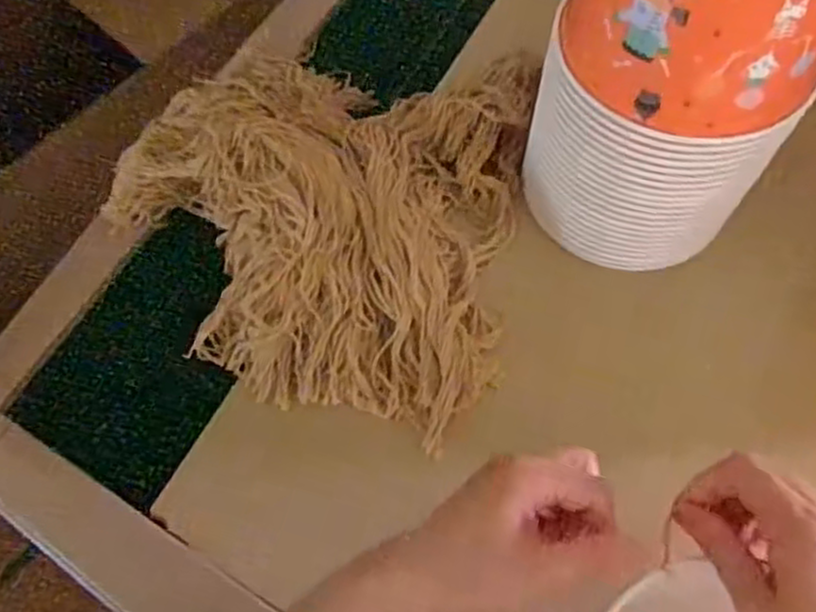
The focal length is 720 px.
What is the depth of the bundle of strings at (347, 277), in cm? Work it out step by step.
Edge pixels: (102, 214), (514, 214)
Actual size ≈ 32.7 cm
Apparent size = 514 − 102 = 412 px
Distance from the camera = focal length × actual size / apparent size = 720 × 32.7 / 412 = 57.1 cm
